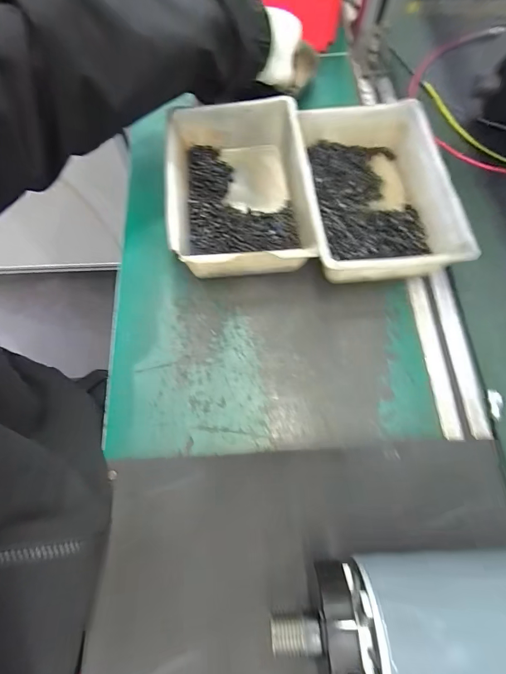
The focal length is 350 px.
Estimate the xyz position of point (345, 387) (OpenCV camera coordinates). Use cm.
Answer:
(8.5, 4.7, 31.9)

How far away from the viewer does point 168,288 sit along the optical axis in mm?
361

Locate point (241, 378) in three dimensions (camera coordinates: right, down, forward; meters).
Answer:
(-0.011, 0.039, 0.326)

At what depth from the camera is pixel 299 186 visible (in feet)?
1.14

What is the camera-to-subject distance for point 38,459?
24.5 cm

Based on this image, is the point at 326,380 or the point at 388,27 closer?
the point at 326,380

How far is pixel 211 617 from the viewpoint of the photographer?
10.22 inches

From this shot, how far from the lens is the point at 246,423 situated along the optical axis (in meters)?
0.31

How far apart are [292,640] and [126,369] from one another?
9.66 inches

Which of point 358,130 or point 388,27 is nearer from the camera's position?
point 358,130

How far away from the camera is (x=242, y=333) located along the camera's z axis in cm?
34.2

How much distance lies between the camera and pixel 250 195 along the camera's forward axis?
15.85 inches

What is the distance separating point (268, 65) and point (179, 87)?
0.331ft

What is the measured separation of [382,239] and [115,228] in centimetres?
78.3

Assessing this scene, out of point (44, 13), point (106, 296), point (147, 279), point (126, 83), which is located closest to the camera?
point (44, 13)

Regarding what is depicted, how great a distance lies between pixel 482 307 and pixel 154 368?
326mm

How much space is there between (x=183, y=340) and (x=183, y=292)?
0.05m

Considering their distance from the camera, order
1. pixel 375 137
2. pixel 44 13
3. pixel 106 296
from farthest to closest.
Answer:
pixel 106 296, pixel 375 137, pixel 44 13

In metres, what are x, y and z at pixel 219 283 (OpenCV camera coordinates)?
(-0.035, -0.056, 0.362)

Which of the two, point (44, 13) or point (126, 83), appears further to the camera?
point (126, 83)

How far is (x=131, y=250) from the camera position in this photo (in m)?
0.38

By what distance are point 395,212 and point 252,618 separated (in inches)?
15.68

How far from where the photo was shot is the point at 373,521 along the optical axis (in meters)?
0.28
